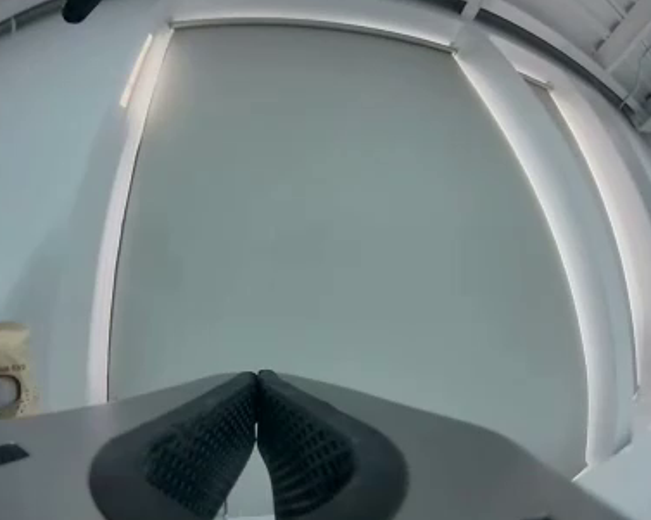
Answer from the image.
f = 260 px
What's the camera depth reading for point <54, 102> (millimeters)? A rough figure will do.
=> approx. 460 millimeters
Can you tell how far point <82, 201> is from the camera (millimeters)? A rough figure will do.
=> approx. 428 millimeters
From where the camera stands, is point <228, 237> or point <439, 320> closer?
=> point <228, 237>
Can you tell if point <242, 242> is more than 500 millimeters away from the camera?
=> yep
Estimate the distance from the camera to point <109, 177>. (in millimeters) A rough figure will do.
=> approx. 529 millimeters
